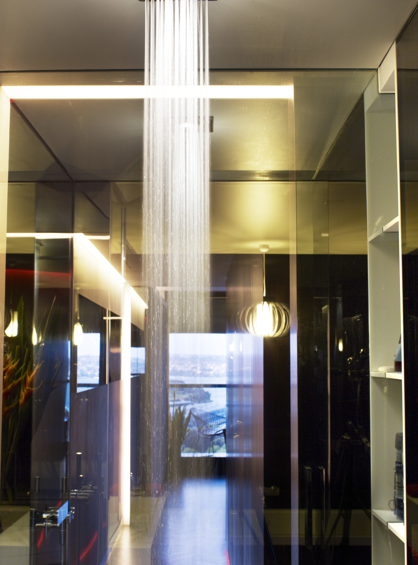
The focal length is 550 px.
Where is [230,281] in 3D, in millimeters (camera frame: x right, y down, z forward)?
(79, -5, 2025)

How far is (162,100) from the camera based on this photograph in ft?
6.51

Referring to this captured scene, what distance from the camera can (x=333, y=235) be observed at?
209 cm

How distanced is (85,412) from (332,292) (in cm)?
102

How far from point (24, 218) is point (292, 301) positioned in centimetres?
107

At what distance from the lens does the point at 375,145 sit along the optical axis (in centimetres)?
209

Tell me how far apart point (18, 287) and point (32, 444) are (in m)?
0.59

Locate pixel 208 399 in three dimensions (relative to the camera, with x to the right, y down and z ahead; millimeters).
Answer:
(-2, 428, 2024)

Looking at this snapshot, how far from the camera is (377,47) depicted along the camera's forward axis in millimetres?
1953

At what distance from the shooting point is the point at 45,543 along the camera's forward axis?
2011mm

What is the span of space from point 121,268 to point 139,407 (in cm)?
51

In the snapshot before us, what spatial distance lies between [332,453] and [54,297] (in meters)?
1.18

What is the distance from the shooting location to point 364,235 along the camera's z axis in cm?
210

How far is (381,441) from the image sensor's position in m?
2.03

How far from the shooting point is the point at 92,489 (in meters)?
2.00

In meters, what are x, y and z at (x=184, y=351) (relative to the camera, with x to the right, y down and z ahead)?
(-0.09, 0.25, 2.02)

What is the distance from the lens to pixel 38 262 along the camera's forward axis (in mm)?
2107

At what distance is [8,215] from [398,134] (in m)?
1.46
